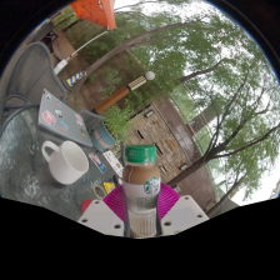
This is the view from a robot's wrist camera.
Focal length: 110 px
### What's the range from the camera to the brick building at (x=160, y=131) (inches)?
The camera is 138.1 in from the brick building at (x=160, y=131).

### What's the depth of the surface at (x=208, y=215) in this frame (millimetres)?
Around 3716 mm.

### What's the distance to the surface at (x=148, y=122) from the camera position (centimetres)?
342.7 cm.

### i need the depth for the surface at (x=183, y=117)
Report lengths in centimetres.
357.4 cm.

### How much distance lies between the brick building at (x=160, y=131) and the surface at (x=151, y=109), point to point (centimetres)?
Somewhere around 77.7 cm.

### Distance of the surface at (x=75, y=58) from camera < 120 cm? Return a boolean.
false

